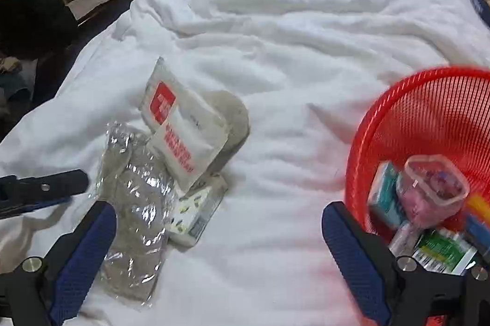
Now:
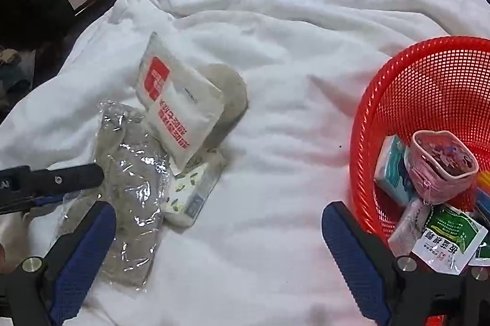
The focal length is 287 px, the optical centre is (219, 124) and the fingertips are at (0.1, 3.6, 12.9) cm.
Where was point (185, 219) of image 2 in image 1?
[189, 239]
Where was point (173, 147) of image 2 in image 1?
[177, 171]
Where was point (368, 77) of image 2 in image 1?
[366, 105]
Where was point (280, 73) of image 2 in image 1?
[280, 100]
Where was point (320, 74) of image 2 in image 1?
[319, 103]
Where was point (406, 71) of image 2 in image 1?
[402, 98]
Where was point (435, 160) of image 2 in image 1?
[427, 185]
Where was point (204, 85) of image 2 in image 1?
[208, 113]
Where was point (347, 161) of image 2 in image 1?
[343, 186]
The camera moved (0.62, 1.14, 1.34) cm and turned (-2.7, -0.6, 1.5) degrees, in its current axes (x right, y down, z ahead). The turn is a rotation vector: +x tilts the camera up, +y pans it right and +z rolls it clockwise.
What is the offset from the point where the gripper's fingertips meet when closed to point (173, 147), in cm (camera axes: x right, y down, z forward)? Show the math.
In image 1: (177, 171)
Lens distortion: small
With the camera's turn undone = (177, 171) rotated by (2.7, 0.6, -1.5) degrees = (181, 158)
Shift in y = 158 − 147 = 11 px
Pixels from centre = 158 − 124 = 34 px
Depth = (focal length × move down − pixels from centre × move ahead) ÷ shift = (287 × 1.14 − 34 × 1.34) ÷ 11 = (327.18 − 45.56) ÷ 11 = 281.62 ÷ 11 = 25.6 cm
Right of the camera = (x − centre x) × depth ÷ focal length = (173 − 219) × 25.6 ÷ 287 = -4.1 cm
Down from the camera = (y − centre y) × depth ÷ focal length = (147 − 124) × 25.6 ÷ 287 = 2.1 cm
From the fingertips = (right, down, depth) − fingertips = (-4.1, 2.1, 25.6) − (0.1, 3.6, 12.9) = (-4.2, -1.5, 12.7) cm
Between the fingers? no
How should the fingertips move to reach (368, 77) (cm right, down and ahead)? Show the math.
In image 1: (366, 105)
Lens distortion: too large to triangulate
Depth by eye ≈ 28.0 cm
Right of the camera ≈ 16.3 cm
Down from the camera ≈ -5.2 cm
From the fingertips = (right, down, depth) − fingertips = (16.3, -5.2, 28.0) − (0.1, 3.6, 12.9) = (16.2, -8.8, 15.1) cm
Between the fingers? no
